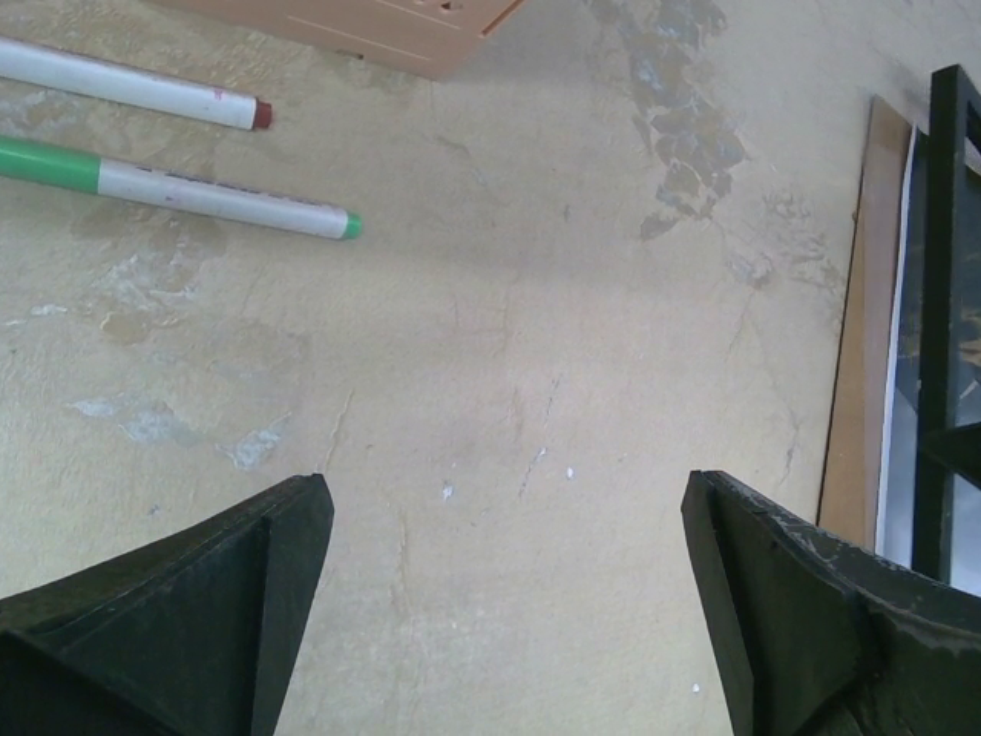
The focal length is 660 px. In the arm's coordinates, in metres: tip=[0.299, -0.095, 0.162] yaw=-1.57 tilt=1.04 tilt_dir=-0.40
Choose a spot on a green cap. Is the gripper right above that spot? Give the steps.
Green cap: pixel (20, 160)
Going straight down, the gripper lands at: (319, 459)
Gap right in the image ≈ -0.103 m
Gap up in the image ≈ 0.099 m
Image right, in the arm's axes = (cos(yaw), sin(yaw)) = (cos(-1.57), sin(-1.57)) = (0.001, -1.000)
Image up, in the arm's axes = (-sin(yaw), cos(yaw)) = (1.000, 0.001)
Move = gap right * image right + gap up * image up = -0.103 * (0.001, -1.000) + 0.099 * (1.000, 0.001) = (0.099, 0.103) m
Target = tip + move = (0.299, -0.095) + (0.099, 0.103) = (0.398, 0.008) m
Length of the move = sqrt(0.099^2 + 0.103^2) = 0.143 m
Lined up (within 0.02 m)? 0.143 >= 0.02, so no
